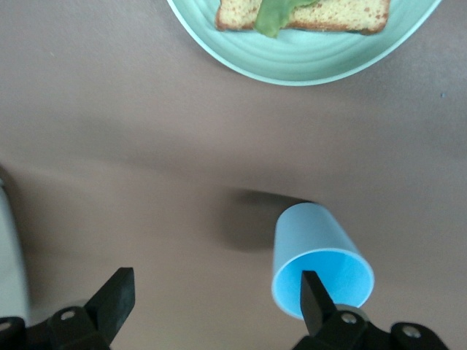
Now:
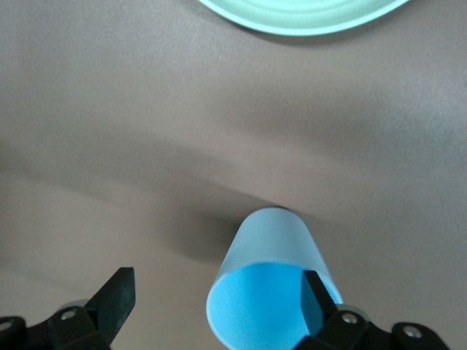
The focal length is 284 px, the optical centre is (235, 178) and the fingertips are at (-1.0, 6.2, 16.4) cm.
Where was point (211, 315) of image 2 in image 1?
[282, 300]
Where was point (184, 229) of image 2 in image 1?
[230, 227]
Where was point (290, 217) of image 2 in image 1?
[316, 209]
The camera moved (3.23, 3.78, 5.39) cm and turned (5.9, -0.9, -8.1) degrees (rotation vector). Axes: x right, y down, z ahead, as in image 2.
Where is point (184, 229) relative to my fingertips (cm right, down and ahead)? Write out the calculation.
In image 1: (230, 227)
Lens distortion: small
With the camera's turn undone = (230, 227) rotated by (-5.9, 0.9, 8.1) degrees = (225, 257)
Disparity in x = 225 − 184 = 41 px
Pixels from centre = 225 − 235 = -10 px
Depth = (focal length × move right − pixels from centre × move ahead) / disparity = (284 × 3.23 − (-10) × 5.39) / 41 = (917.32 − (-53.9)) / 41 = 971.22 / 41 = 23.7 cm
Right of the camera = (x − centre x) × depth / focal length = (184 − 235) × 23.7 / 284 = -4.3 cm
Down from the camera = (y − centre y) × depth / focal length = (229 − 178) × 23.7 / 284 = 4.3 cm
From the fingertips = (right, down, depth) − fingertips = (-4.3, 4.3, 23.7) − (-1.0, 6.2, 16.4) = (-3.3, -1.9, 7.3) cm
Would closing now pinch that exact spot? no
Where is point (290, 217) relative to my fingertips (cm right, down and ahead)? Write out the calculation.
In image 1: (316, 209)
Lens distortion: small
With the camera's turn undone = (316, 209) rotated by (-5.9, 0.9, 8.1) degrees = (315, 251)
Disparity in y = 251 − 217 = 34 px
Pixels from centre = 251 − 178 = 73 px
Depth = (focal length × move down − pixels from centre × move ahead) / disparity = (284 × 3.78 − 73 × 5.39) / 34 = (1073.52 − 393.47) / 34 = 680.05 / 34 = 20.0 cm
Right of the camera = (x − centre x) × depth / focal length = (290 − 235) × 20.0 / 284 = 3.9 cm
Down from the camera = (y − centre y) × depth / focal length = (217 − 178) × 20.0 / 284 = 2.7 cm
From the fingertips = (right, down, depth) − fingertips = (3.9, 2.7, 20.0) − (-1.0, 6.2, 16.4) = (4.9, -3.5, 3.6) cm
Would closing now pinch that exact spot? no
